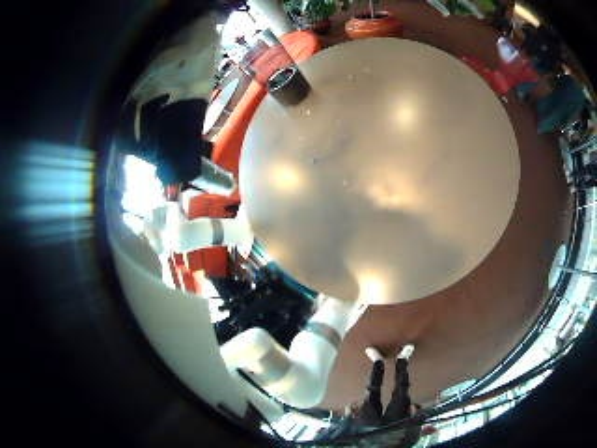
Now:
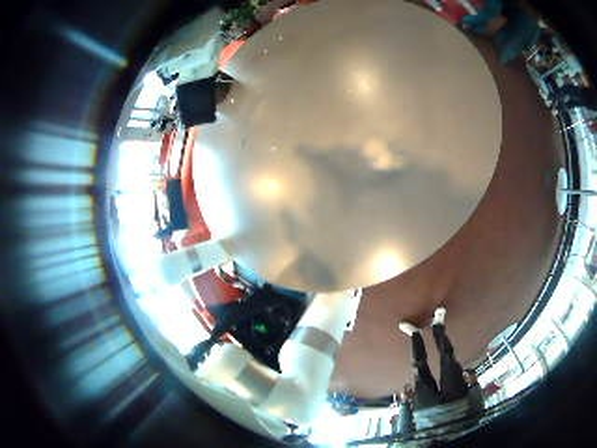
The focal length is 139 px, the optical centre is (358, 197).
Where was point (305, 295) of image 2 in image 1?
[314, 297]
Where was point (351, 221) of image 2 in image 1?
[388, 257]
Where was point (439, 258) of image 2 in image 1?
[425, 300]
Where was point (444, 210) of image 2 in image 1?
[450, 268]
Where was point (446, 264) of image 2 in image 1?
[430, 308]
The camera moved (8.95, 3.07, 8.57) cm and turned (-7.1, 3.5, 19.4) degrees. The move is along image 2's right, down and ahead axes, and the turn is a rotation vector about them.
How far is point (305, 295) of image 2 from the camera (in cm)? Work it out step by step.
In image 1: (314, 297)
Lens distortion: too large to triangulate
Depth ≈ 31.6 cm
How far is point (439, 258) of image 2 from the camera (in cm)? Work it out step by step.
In image 1: (425, 300)
Lens distortion: too large to triangulate
Depth ≈ 93.6 cm
